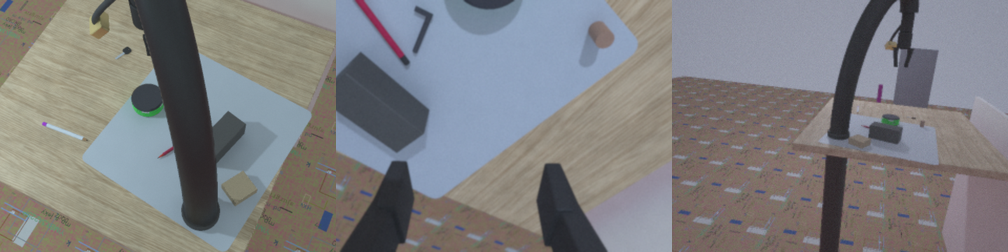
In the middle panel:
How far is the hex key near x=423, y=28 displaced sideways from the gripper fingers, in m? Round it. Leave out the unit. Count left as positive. 0.06
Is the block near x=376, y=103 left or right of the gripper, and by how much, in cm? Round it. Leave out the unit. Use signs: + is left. 12
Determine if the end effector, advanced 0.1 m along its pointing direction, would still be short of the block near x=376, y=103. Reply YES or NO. YES
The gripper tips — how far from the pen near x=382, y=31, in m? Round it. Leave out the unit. 0.29
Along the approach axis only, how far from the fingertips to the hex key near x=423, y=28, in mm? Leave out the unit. 262
